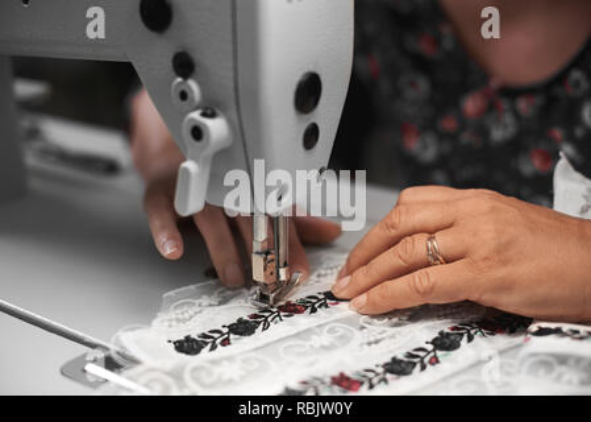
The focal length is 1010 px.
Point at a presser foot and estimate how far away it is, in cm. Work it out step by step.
Location: (275, 293)
Edge pixels: (253, 303), (302, 278)
Size in pixels = √((302 − 253)² + (303 − 278)²) = 55 px
Real size ≈ 3.1 cm
Depth = focal length × real size ÷ size in pixels = 1010 × 3.1 ÷ 55 = 56.9 cm
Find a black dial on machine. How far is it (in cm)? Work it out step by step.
Location: (308, 92)
Edge pixels: (303, 114), (313, 73)
Size in pixels = √((313 − 303)² + (114 − 73)²) = 42 px
Real size ≈ 2.2 cm
Depth = focal length × real size ÷ size in pixels = 1010 × 2.2 ÷ 42 = 52.9 cm
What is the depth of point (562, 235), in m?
0.547
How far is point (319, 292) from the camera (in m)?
0.593
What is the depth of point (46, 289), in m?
0.602
